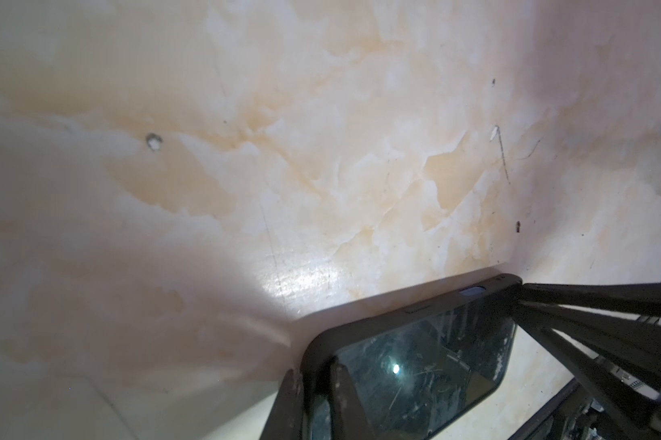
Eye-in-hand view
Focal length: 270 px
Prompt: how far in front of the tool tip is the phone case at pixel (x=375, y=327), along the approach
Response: 1.8 cm

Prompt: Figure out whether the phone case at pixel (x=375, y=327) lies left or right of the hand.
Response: Right

